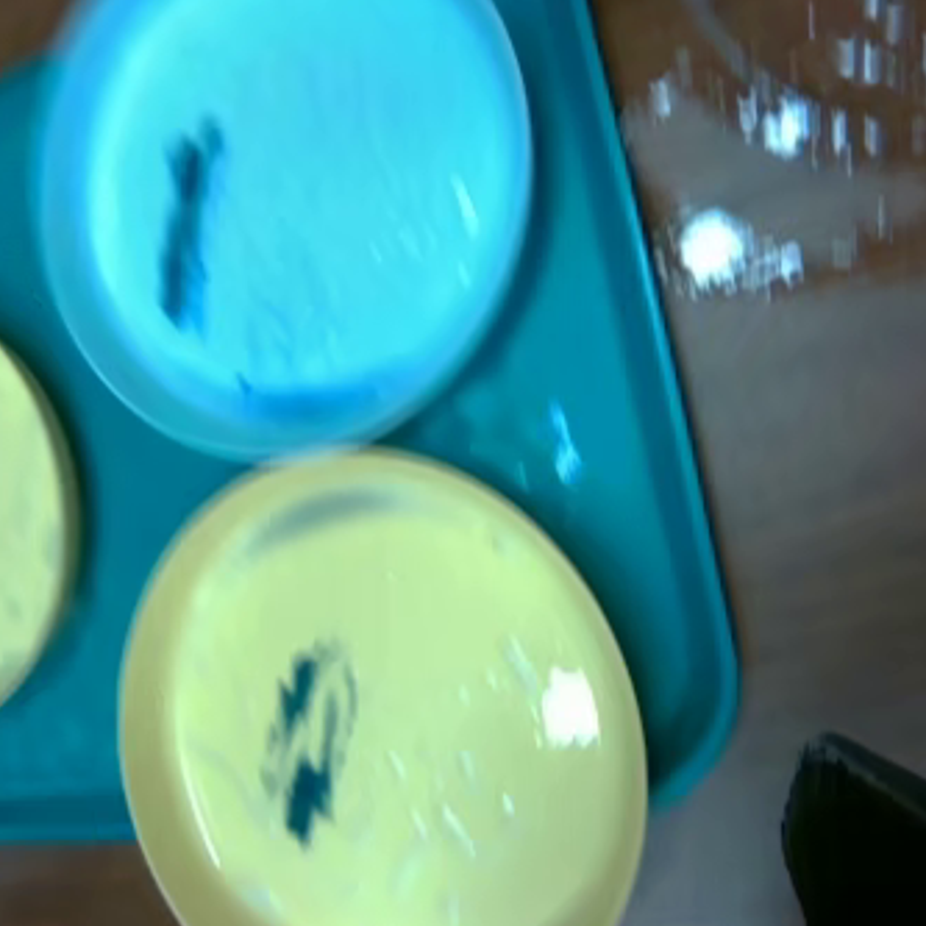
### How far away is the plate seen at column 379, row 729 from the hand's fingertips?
217 millimeters

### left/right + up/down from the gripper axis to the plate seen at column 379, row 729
9 millimeters to the right, 141 millimeters down

